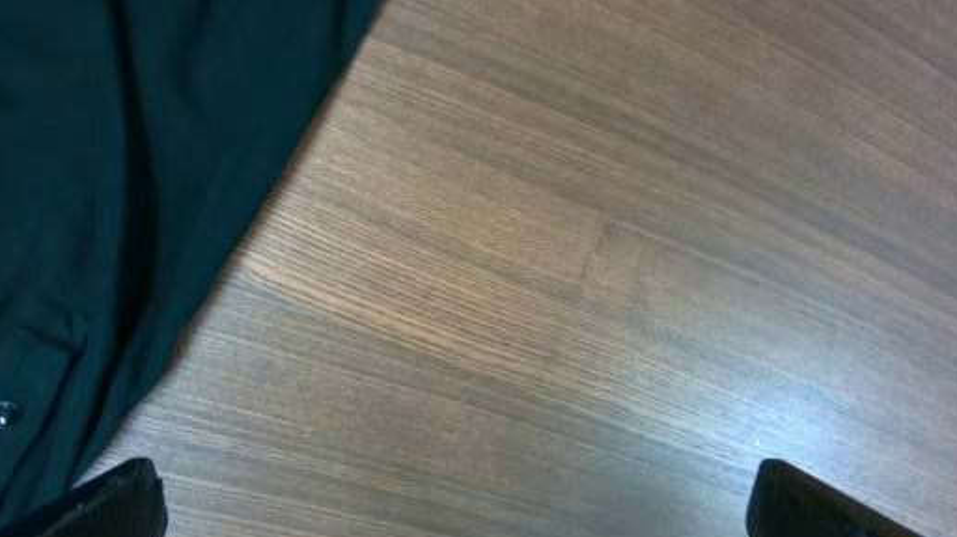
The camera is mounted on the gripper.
Input: lateral offset of the dark garment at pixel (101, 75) from the gripper fingers?
a. left 6.1in
b. right 6.1in
Output: a
Input: how much further forward from the jaw tips to the dark garment
a. 4.6in
b. 13.2in
c. 2.7in
d. 7.8in
Output: d
Input: According to the camera on the gripper, do we move up or down to point at the dark garment?
a. down
b. up
Output: b
